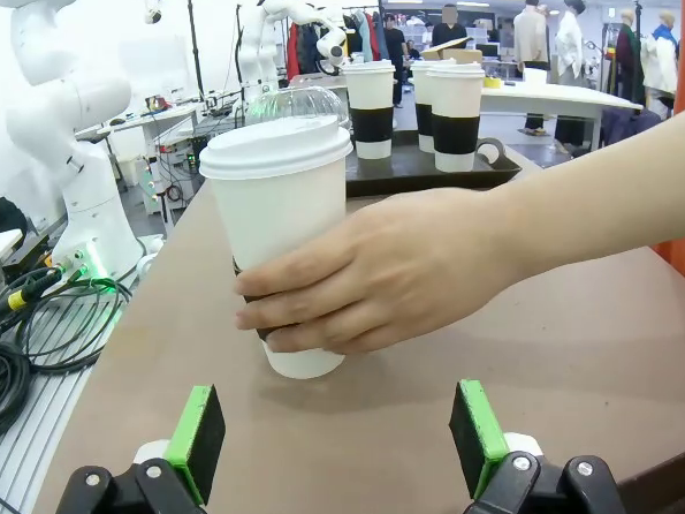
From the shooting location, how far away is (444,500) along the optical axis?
0.633 ft

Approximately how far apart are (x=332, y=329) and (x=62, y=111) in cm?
63.1

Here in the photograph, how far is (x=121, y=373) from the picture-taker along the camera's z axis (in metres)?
0.30

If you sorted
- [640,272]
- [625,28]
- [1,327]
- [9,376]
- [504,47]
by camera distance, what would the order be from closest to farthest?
[640,272] < [9,376] < [1,327] < [625,28] < [504,47]

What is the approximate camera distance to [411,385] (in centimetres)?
27.2

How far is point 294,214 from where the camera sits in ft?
0.72

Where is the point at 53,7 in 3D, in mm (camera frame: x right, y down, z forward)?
(-590, -520, 593)

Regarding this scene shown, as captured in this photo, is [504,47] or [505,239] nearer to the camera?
[505,239]

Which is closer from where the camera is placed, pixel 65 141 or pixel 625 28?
pixel 65 141

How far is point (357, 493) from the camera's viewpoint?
203 mm

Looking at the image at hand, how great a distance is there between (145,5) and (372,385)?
2756 mm

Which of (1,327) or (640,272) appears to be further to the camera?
(1,327)

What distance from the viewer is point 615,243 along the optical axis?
0.21 m

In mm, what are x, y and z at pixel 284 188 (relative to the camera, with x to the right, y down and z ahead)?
(-29, -35, 209)

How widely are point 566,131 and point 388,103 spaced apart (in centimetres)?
396.0

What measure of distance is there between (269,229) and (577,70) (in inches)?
172.30

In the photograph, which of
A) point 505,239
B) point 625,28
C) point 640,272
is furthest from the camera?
point 625,28

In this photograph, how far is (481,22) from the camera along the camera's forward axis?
556.9 cm

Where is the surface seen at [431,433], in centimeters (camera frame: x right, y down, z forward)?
(5.4, 10.7, 23.5)

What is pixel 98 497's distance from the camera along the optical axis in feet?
0.24

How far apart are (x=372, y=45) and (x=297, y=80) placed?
1582mm

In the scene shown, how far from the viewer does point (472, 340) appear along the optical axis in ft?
1.00

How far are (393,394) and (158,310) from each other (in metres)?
0.24
